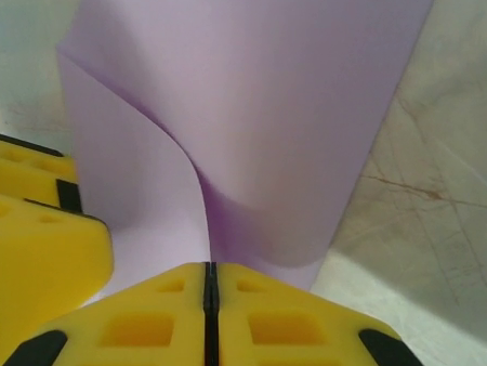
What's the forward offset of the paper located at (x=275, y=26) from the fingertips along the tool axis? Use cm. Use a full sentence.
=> The along-axis distance from the fingertips to the paper located at (x=275, y=26) works out to 2.7 centimetres.
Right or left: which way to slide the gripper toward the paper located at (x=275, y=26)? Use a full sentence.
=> To reach the paper located at (x=275, y=26), the hand has to go right.
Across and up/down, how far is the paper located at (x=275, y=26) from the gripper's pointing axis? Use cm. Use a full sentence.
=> To center the paper located at (x=275, y=26) on the tool axis, the gripper moves 1.4 centimetres to the right and 5.0 centimetres up.
